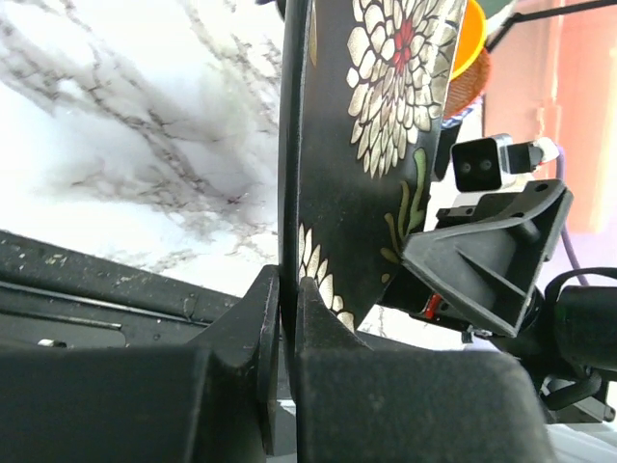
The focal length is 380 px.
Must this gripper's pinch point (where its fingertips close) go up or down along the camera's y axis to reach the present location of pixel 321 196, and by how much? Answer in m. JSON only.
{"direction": "up", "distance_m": 0.036}

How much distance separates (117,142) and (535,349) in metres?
0.334

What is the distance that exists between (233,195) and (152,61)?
4.52 inches

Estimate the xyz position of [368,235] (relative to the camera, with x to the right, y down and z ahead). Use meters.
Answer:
(0.034, 0.000, 0.225)

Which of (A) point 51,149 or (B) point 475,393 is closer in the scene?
(B) point 475,393

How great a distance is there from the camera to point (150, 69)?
251 mm

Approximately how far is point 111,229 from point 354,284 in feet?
0.535

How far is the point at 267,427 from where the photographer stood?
0.062 m

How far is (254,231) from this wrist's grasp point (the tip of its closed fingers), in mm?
199

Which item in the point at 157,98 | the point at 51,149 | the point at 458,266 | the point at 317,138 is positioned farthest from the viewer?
the point at 157,98

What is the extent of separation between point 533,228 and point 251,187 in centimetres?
21.8

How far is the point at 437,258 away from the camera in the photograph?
0.186m

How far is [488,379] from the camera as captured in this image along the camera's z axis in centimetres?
3.2

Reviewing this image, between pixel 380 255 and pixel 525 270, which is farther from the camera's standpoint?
pixel 380 255

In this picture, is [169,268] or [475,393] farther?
[169,268]

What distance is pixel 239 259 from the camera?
1.097 ft

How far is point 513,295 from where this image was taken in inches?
8.07

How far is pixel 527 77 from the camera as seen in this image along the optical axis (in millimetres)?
647

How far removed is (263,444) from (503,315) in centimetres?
17.3

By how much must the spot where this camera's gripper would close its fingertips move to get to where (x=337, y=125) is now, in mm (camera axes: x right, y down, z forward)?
(18, -65, 9)

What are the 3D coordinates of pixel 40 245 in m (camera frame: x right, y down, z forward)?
(-0.167, 0.006, 0.231)

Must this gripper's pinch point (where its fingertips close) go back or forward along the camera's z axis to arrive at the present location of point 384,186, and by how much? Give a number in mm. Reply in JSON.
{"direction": "forward", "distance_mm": 79}

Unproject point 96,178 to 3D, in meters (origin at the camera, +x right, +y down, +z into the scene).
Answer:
(-0.136, -0.036, 0.237)

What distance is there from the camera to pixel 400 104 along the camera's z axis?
21.9 centimetres

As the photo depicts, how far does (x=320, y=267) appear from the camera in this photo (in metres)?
0.177

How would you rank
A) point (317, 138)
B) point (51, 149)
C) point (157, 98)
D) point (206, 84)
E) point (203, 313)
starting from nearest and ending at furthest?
point (317, 138), point (51, 149), point (157, 98), point (206, 84), point (203, 313)

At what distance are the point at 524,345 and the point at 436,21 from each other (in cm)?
23.6
